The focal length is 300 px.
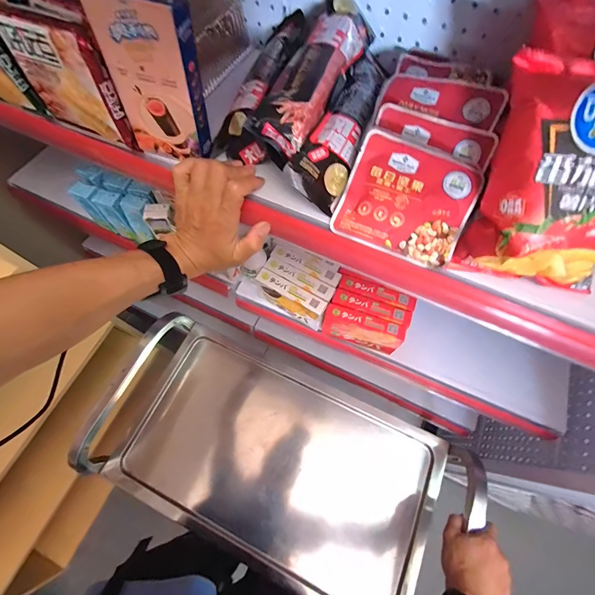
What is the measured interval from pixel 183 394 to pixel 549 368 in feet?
4.99

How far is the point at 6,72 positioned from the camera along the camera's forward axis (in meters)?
0.35

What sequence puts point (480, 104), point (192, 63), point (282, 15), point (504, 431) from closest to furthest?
point (192, 63) → point (480, 104) → point (282, 15) → point (504, 431)

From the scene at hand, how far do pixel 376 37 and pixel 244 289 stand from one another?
0.48 meters

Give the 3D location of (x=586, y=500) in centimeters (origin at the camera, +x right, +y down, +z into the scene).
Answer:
(48.6, 34.1, 51.0)

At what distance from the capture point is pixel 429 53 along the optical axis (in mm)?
405

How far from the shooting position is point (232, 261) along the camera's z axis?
0.39 meters

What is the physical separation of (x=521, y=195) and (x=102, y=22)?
40.2 centimetres

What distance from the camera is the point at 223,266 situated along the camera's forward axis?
1.310ft

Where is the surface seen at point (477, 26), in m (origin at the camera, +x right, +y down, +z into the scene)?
(0.217, -0.327, 0.366)

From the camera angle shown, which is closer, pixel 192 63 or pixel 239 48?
pixel 192 63

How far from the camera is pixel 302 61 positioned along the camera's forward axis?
0.34 meters

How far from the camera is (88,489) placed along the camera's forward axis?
110.0cm

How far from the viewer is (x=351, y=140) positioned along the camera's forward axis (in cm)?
35.2

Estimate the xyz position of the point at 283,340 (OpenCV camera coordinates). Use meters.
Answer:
(-0.046, 0.145, 1.018)

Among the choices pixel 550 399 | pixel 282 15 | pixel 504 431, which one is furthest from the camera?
pixel 504 431

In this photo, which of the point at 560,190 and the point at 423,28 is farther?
the point at 423,28

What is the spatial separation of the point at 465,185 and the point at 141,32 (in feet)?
1.11

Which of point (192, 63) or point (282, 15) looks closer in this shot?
point (192, 63)

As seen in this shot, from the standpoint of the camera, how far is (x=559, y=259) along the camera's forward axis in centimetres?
26.9

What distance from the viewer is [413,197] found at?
1.048ft

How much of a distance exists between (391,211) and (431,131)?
0.11m

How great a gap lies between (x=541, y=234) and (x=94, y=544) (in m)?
1.78
